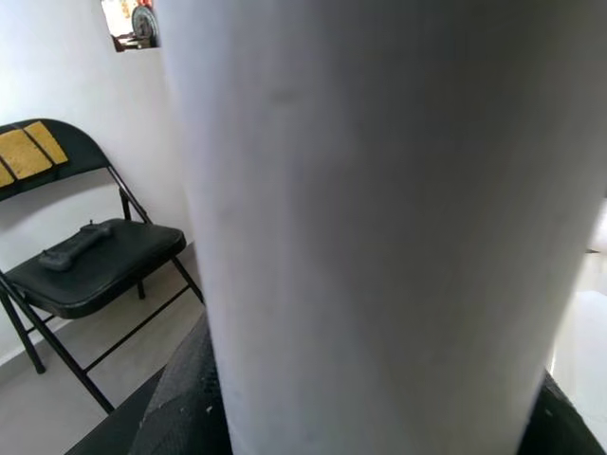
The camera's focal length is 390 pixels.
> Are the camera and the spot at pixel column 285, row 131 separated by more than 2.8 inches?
Nope
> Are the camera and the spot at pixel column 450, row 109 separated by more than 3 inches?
Nope
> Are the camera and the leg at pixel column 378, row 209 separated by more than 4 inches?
Nope
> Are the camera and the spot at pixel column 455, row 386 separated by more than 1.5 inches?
Yep
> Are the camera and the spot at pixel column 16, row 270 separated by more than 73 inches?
Nope
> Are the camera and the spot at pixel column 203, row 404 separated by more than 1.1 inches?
Yep
